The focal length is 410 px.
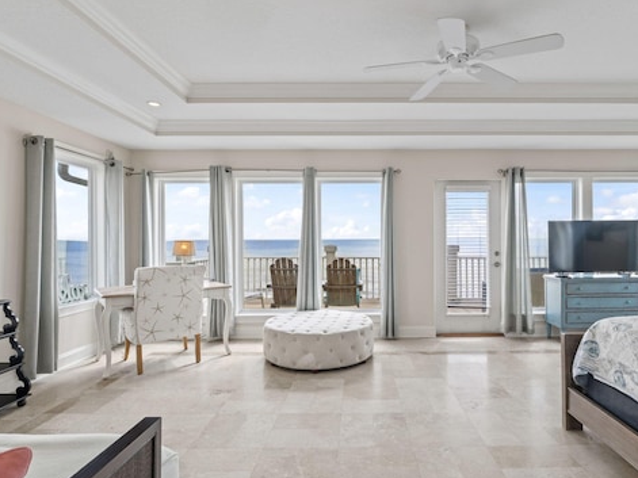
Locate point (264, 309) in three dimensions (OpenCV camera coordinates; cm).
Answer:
(-69, 93, 558)

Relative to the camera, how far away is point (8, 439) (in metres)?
1.36

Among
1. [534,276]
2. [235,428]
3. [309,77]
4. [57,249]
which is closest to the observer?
[235,428]

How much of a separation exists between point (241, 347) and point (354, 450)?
2.71 meters

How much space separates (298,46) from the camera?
303 centimetres

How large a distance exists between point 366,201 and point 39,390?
3859 mm

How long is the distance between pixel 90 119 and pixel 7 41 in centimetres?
141

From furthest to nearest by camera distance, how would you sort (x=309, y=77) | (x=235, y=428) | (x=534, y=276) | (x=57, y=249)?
(x=534, y=276)
(x=57, y=249)
(x=309, y=77)
(x=235, y=428)

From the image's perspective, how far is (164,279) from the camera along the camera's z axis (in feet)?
13.3

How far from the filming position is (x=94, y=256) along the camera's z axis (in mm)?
4945

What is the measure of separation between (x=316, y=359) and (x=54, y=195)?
283 centimetres

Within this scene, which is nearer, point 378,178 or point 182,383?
point 182,383

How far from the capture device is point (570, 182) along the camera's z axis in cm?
509

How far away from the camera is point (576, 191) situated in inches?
200

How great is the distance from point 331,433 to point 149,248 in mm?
3633

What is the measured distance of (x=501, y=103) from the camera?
3.71 metres

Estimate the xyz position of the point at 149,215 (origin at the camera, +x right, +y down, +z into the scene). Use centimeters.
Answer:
(-208, -29, 538)

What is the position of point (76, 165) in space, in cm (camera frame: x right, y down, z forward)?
(-258, -79, 472)

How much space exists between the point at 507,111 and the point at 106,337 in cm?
446

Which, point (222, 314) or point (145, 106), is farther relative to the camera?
point (222, 314)

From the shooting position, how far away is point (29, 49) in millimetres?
2954

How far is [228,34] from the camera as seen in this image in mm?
2915

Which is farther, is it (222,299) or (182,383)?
(222,299)
